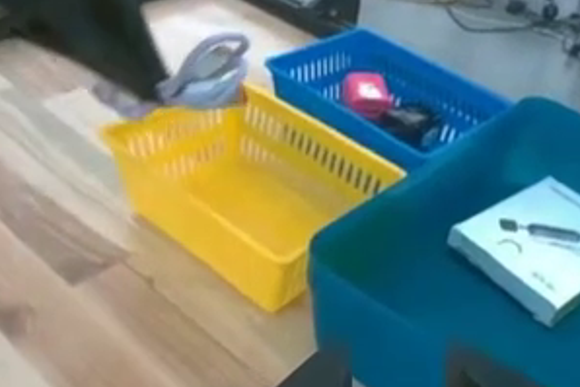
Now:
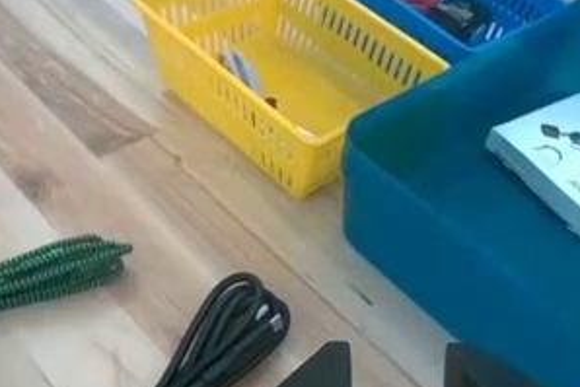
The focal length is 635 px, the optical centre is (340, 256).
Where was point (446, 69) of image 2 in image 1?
[403, 176]
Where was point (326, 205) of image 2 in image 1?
[297, 317]
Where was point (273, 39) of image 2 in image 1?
[238, 157]
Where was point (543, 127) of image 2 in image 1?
[502, 221]
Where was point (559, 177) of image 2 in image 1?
[521, 270]
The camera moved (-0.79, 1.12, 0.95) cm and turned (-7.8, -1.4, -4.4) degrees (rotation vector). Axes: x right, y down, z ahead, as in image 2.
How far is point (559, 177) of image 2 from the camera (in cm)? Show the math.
Same point in image 1: (521, 270)
Lens distortion: small
Without the rotation = (521, 270) rotated by (7.8, 1.4, 4.4) degrees = (541, 198)
Disparity in y = 198 - 177 = 21 px
Pixels from centre = 198 - 256 = -58 px
Depth = (focal length * move down - pixels from centre * move ahead) / disparity = (635 * 1.12 - (-58) * 0.95) / 21 = (711.2 - (-55.1)) / 21 = 766.3 / 21 = 36.5 cm
